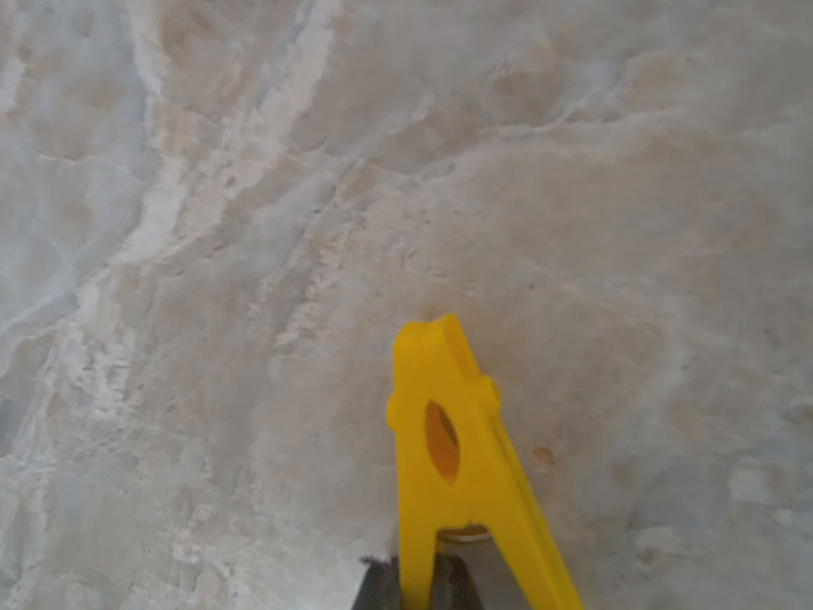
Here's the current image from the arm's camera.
Input: How far above or below the gripper's pointing line does the yellow clothespin at (460, 493) sit in the in-hand camera?
Output: 2.1 cm up
Input: What lateral offset do the fingertips have to make up to be aligned with the yellow clothespin at (460, 493)?
Output: 0.6 cm right
